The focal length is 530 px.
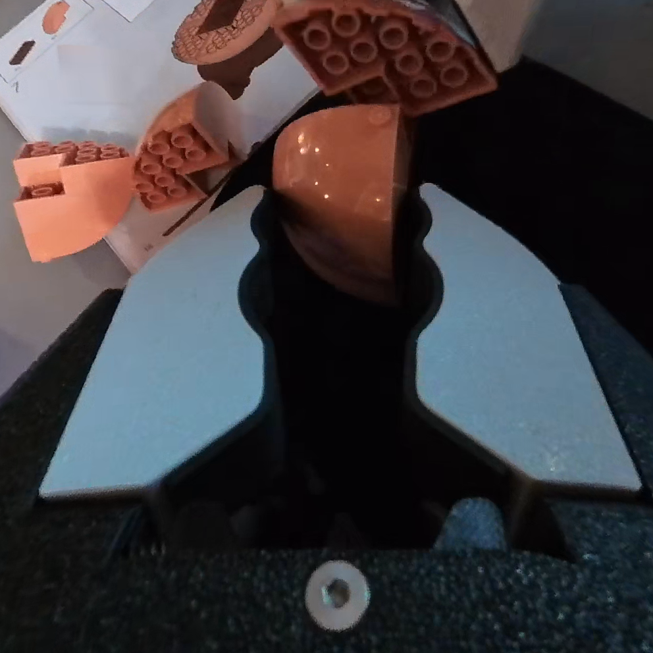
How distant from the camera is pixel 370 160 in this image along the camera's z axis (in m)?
0.114

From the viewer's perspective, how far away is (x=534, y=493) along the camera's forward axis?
6.7 centimetres

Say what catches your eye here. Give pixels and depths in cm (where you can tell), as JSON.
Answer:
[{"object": "notched tan corner brick", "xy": [62, 211], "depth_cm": 17.9}, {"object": "glossy tan quarter-dome brick", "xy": [339, 184], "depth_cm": 11.7}, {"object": "open instruction booklet", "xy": [89, 33]}, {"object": "loose quarter-dome brick", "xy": [178, 156], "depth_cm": 16.2}]

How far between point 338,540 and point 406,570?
0.287 ft

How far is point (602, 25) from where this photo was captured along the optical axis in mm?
156

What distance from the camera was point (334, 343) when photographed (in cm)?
14.5

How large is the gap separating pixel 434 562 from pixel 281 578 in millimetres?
15

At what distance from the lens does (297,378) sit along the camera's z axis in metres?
0.147

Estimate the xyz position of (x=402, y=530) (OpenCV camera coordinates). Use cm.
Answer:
(1.8, 4.5, 13.2)

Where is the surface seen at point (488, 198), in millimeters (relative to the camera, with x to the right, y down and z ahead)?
(45, -36, 141)

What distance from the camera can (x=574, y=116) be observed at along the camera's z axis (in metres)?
0.137

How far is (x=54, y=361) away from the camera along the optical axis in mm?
83

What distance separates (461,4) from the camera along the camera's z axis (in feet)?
0.340

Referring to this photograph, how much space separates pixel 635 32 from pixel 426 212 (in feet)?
0.365
